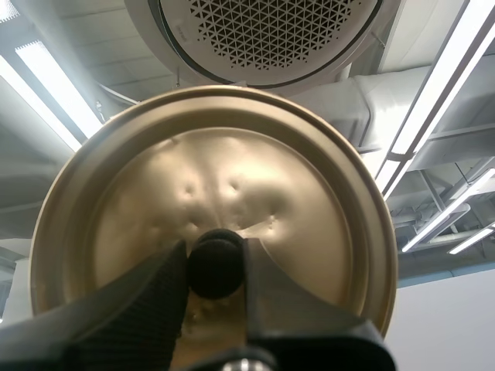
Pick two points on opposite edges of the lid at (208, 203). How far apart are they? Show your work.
Actual size ≈ 15.9 cm
Endpoints: (49, 194), (388, 214)
Size in the image = √((388 - 49)² + (214 - 194)²) = 340 px
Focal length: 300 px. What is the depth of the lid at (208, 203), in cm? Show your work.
Depth = focal length · actual size / size in the image = 300 · 15.9 / 340 = 14.0 cm
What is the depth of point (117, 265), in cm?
14.4
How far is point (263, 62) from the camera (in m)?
1.062
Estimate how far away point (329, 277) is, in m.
0.146
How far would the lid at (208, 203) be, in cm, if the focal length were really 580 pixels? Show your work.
Depth = focal length · actual size / size in the image = 580 · 15.9 / 340 = 27.1 cm
